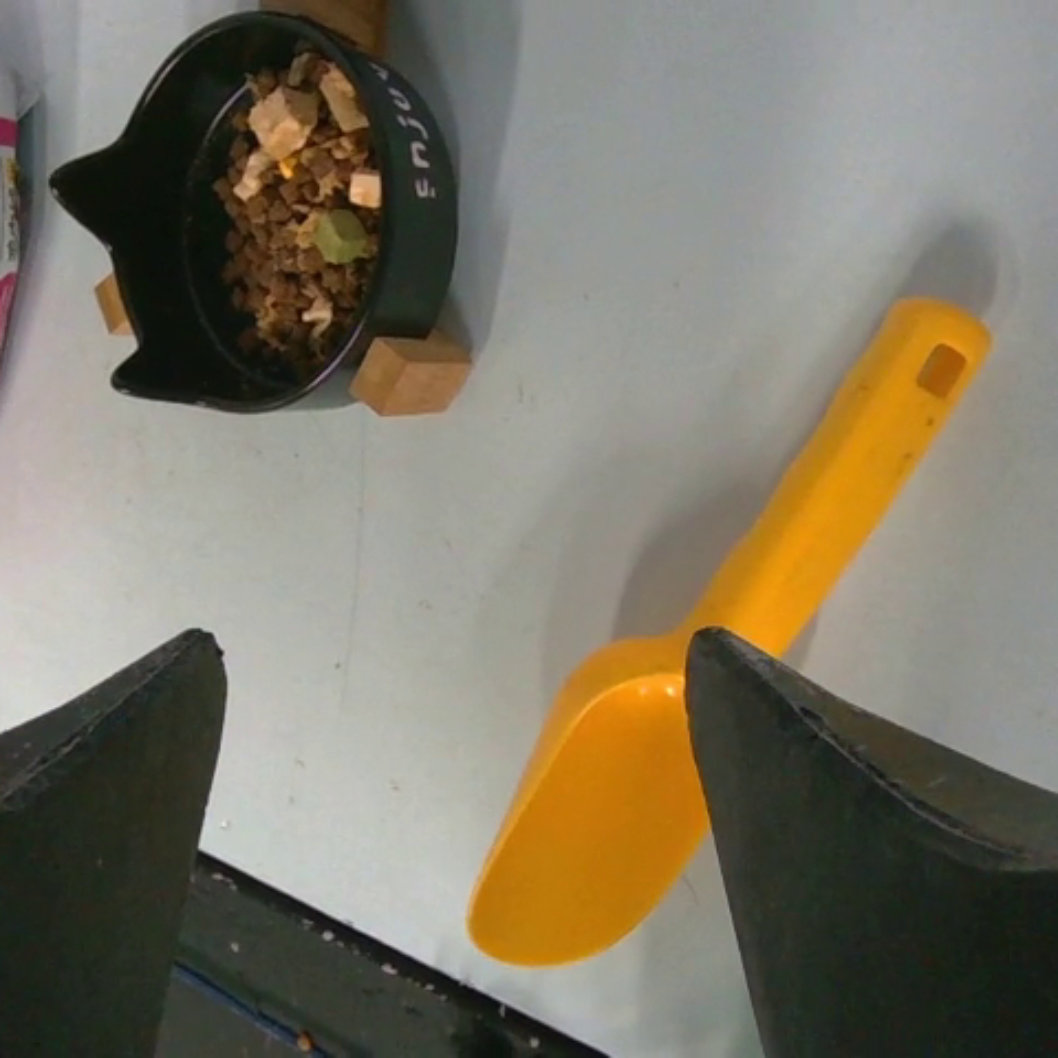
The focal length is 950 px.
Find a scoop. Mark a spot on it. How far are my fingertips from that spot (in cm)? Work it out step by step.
Where the fingertips would meet: pixel (450, 644), depth: about 14.9 cm
Scoop: pixel (814, 530), depth: about 24.5 cm
Ahead = object depth - fingertip depth = 24.5 - 14.9 = 9.6 cm
Right of the fingertips: about 9.3 cm
Down from the fingertips: about -1.8 cm
Total distance = sqrt(ahead^2 + right^2 + down^2) = sqrt(9.6^2 + 9.3^2 + (-1.8)^2) = 13.5 cm
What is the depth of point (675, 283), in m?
0.290
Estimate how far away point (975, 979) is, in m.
0.066
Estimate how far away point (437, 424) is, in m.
0.343
